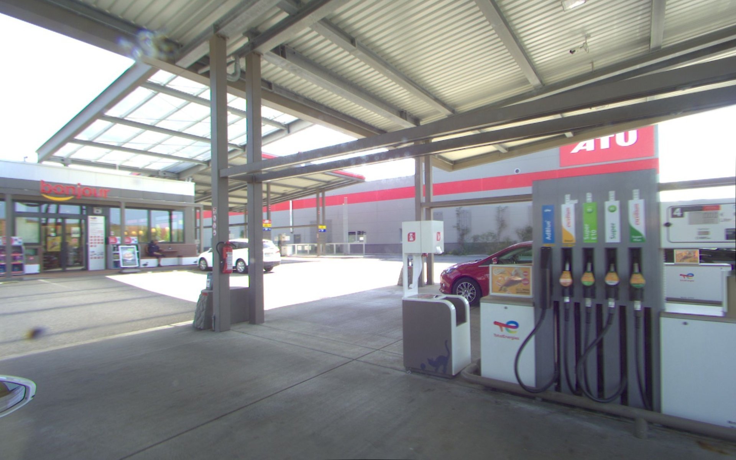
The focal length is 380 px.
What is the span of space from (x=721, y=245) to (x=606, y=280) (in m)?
0.77

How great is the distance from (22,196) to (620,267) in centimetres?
2000

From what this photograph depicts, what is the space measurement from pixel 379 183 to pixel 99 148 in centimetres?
2373

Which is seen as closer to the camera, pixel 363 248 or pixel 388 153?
pixel 388 153

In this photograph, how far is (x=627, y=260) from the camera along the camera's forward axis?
3.09 meters

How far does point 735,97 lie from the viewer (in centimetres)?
310

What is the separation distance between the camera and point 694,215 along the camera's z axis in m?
2.87

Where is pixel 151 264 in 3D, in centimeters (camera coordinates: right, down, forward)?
(-1067, 131, 1850)

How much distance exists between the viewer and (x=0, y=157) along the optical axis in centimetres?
1453

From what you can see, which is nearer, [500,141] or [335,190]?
[500,141]

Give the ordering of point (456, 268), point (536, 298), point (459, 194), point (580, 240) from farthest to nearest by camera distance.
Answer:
point (459, 194), point (456, 268), point (536, 298), point (580, 240)

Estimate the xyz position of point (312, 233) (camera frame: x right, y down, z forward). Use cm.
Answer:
(-629, -36, 4206)

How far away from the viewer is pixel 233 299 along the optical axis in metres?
6.73

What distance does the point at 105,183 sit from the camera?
17.4 m

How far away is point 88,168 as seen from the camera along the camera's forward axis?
1697 cm

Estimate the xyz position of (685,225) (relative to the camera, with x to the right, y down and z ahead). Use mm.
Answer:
(2424, -87, 2877)

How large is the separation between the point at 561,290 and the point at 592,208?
74 cm

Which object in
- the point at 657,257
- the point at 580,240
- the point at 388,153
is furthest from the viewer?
the point at 388,153

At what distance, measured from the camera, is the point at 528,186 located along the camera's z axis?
94.5 ft

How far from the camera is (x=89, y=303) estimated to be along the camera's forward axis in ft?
29.2

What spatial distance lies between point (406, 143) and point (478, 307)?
531cm

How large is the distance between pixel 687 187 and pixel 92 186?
69.9 ft
